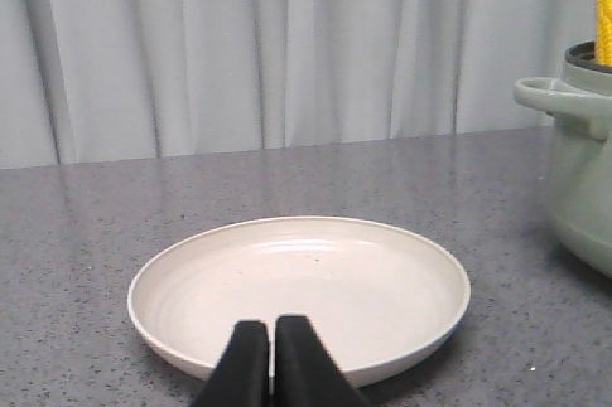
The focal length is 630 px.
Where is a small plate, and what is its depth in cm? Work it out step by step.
Pixel: (381, 292)
Edge pixels: (129, 291), (466, 307)
Span in pixels = √((466 - 129)² + (307 - 291)²) = 337 px
Physical span ≈ 18.9 cm
Distance from the camera = focal length × physical span / span in pixels = 630 × 18.9 / 337 = 35.3 cm
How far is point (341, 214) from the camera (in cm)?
54.1
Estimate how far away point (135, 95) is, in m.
0.74
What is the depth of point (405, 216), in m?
0.53
